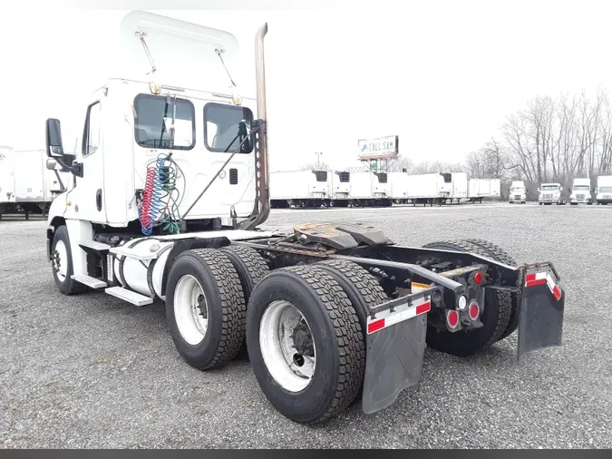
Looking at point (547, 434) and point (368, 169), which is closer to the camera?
point (547, 434)

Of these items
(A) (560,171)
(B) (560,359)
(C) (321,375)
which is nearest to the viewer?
(C) (321,375)

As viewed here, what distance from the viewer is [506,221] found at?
1730 centimetres

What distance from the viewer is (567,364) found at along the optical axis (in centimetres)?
383

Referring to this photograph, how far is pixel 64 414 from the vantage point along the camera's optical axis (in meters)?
3.14

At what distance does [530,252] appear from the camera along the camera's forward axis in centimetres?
976

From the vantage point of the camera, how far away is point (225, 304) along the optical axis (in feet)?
12.1

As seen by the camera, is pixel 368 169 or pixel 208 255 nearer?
pixel 208 255

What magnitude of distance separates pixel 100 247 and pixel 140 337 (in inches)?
66.2

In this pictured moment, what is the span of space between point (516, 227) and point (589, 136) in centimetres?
6144

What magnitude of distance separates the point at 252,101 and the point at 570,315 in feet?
15.8

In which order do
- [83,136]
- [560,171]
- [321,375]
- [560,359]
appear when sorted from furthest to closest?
1. [560,171]
2. [83,136]
3. [560,359]
4. [321,375]

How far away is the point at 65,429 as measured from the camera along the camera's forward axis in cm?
292

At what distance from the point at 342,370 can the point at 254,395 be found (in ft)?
3.44

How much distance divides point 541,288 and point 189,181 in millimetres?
4177

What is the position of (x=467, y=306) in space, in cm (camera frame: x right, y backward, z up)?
(115, -319, -54)

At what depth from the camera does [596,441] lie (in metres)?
2.68

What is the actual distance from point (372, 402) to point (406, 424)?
0.45 metres

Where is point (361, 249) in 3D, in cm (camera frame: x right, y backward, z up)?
(51, -416, -18)

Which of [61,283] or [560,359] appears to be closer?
[560,359]

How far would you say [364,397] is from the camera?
2576 millimetres

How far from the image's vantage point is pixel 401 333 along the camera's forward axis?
8.92 feet

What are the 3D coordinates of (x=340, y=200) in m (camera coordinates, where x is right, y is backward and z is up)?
(3.40, -44.34, 2.82)
